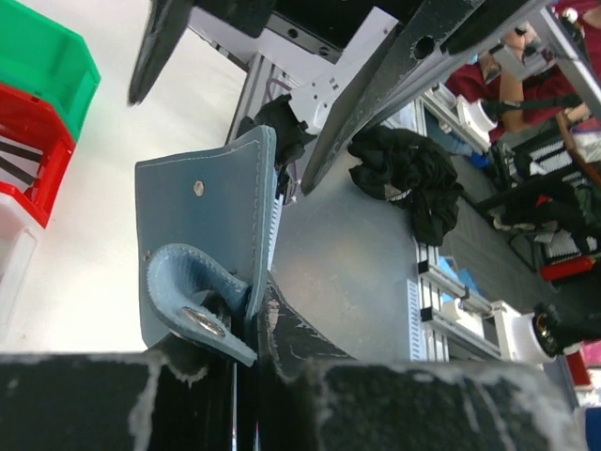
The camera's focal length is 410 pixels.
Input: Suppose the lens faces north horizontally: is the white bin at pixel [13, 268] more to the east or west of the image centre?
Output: west
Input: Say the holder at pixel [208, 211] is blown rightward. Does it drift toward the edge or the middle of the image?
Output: the middle
